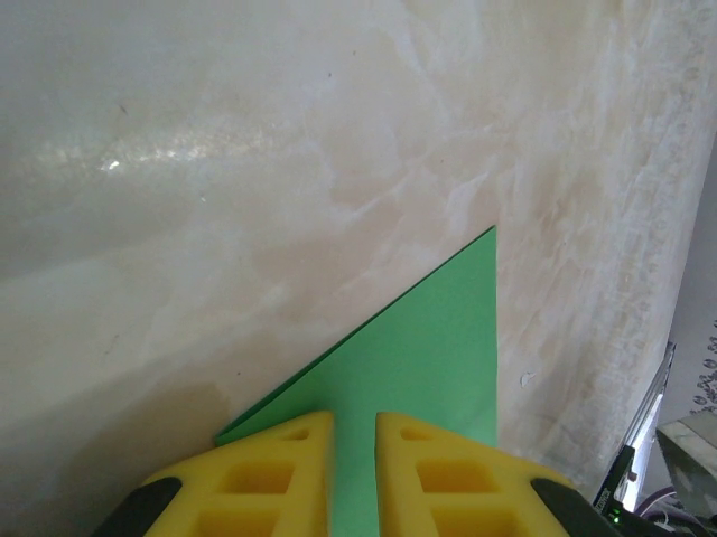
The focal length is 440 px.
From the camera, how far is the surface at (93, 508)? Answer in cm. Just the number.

6.2

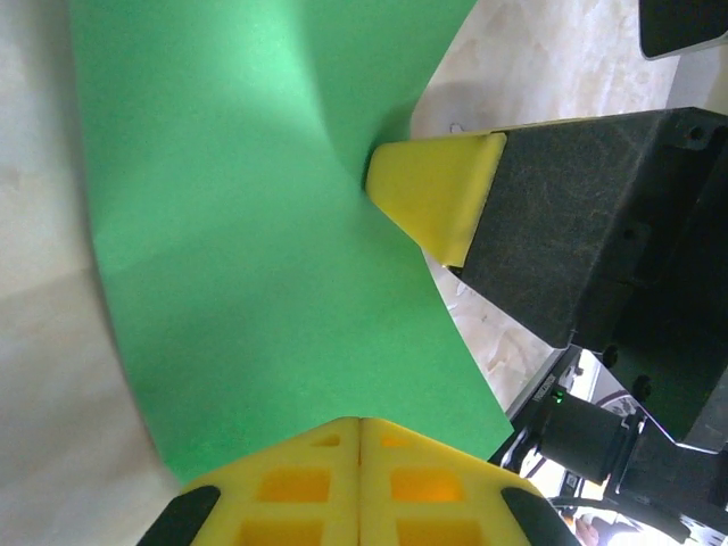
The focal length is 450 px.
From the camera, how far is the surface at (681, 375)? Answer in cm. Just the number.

9.7

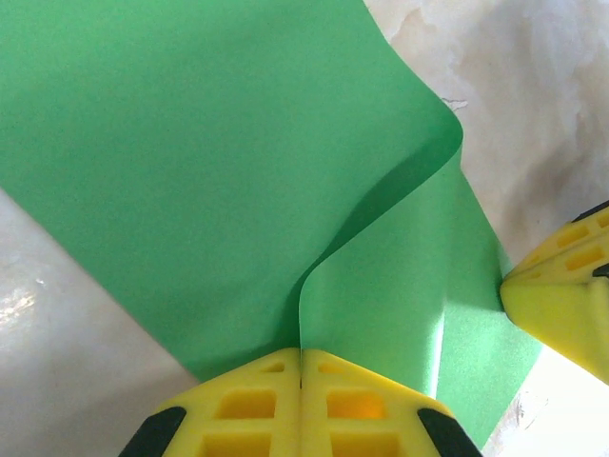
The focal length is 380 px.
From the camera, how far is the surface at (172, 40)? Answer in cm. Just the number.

8.3

